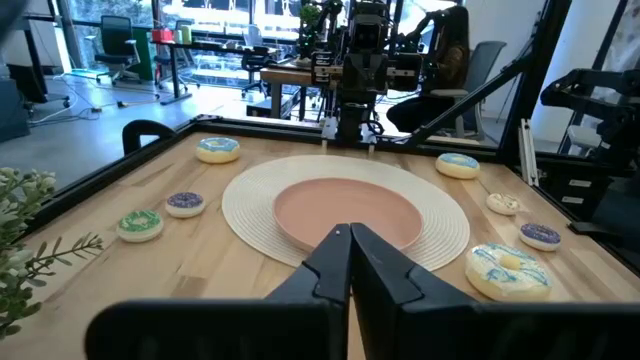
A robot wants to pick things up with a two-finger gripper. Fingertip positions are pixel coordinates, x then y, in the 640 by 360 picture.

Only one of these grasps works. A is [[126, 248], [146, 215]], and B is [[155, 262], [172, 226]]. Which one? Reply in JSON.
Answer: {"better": "A", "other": "misses"}

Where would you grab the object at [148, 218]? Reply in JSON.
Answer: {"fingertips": [[107, 237], [172, 224]]}

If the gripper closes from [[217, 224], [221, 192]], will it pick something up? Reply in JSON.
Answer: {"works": false, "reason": "misses"}

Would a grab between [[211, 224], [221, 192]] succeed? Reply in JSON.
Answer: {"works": false, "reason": "misses"}

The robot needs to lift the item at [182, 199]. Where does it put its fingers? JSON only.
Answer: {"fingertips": [[158, 210], [212, 204]]}

